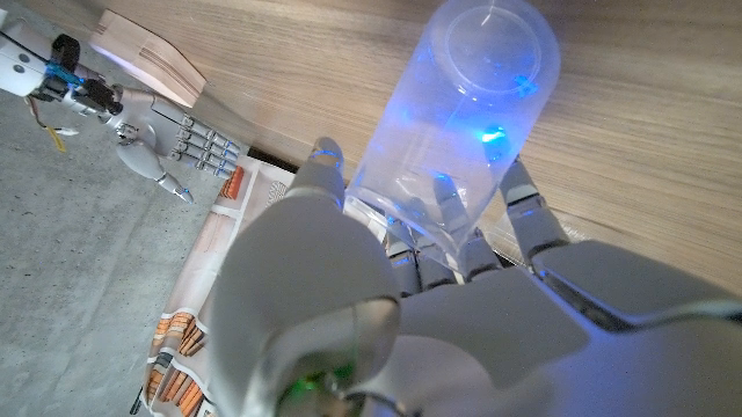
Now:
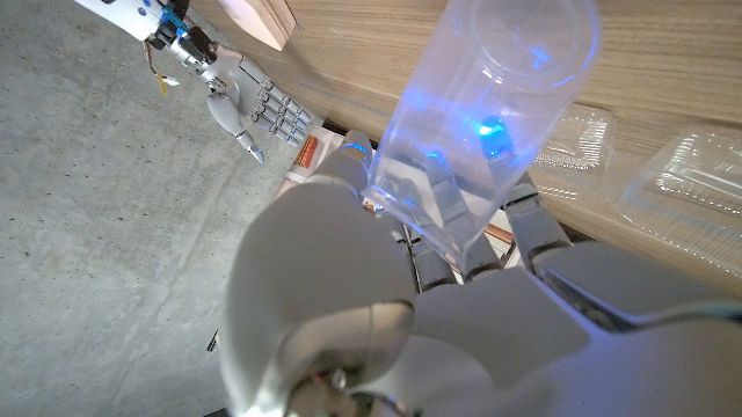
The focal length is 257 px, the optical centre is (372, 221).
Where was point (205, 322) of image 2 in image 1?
[125, 381]
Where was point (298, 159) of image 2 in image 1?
[224, 190]
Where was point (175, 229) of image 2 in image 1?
[74, 285]
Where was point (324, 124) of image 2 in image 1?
[249, 153]
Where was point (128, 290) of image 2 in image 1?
[9, 368]
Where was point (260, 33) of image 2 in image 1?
[166, 92]
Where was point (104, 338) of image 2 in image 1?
out of view
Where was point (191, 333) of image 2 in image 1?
[107, 397]
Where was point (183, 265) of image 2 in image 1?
[89, 323]
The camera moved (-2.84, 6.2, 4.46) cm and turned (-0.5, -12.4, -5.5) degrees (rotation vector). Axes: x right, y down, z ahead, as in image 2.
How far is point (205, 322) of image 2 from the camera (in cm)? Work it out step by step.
In image 1: (125, 381)
Lens distortion: small, but non-square pixels can throw off triangulation
Depth by eye ≈ 114.9 cm
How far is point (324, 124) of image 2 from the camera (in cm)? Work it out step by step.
In image 1: (249, 153)
Lens distortion: small, but non-square pixels can throw off triangulation
Depth by eye ≈ 103.4 cm
